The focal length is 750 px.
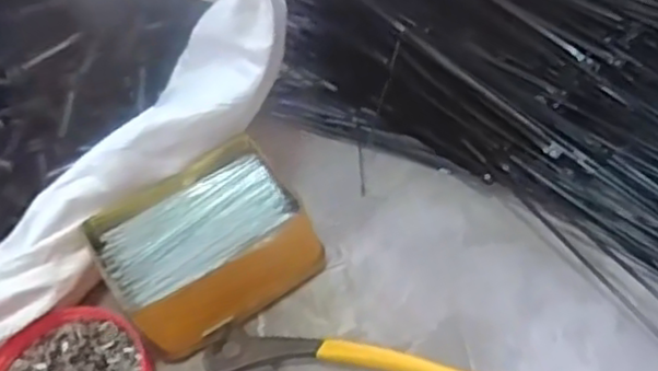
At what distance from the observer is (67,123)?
46.8 centimetres

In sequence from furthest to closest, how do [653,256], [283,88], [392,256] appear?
[283,88] > [392,256] > [653,256]

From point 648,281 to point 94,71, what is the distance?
343 mm

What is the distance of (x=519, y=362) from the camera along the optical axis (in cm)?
40.0

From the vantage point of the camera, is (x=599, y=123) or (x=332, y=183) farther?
(x=332, y=183)

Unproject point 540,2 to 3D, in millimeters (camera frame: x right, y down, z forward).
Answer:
(137, -118, 472)

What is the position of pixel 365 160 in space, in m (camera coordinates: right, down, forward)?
(0.026, -0.016, 0.499)

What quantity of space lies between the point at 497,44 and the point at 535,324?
7.28 inches

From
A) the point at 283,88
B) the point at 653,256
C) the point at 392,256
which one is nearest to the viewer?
the point at 653,256

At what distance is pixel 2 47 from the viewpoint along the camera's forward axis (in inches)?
19.17

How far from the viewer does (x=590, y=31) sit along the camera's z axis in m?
0.453

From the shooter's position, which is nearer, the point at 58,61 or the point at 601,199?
the point at 601,199

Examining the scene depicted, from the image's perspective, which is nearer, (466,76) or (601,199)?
(601,199)

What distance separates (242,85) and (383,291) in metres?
0.142

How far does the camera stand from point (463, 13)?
0.490 meters

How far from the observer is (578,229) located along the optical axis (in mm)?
429

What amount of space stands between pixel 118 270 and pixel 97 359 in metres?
0.050

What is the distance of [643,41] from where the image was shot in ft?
1.429

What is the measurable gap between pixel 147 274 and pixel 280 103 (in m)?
0.161

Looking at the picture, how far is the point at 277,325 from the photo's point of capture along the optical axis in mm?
448

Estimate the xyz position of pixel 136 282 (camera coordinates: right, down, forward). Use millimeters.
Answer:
(-105, 55, 441)

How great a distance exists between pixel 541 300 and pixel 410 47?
7.34 inches

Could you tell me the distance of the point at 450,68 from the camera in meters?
0.482
